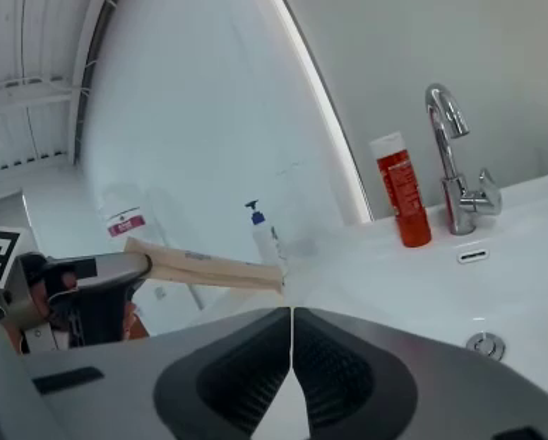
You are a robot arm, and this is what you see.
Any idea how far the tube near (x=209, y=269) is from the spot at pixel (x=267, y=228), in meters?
0.271m or so.
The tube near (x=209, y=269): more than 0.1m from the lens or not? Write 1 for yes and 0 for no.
1
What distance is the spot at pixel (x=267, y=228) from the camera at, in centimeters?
Its depth is about 51.4cm.
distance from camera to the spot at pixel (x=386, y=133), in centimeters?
The camera is 50.6cm from the spot at pixel (x=386, y=133).
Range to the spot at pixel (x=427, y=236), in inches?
It's about 13.6in away.
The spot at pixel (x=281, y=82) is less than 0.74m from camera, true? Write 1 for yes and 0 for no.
1
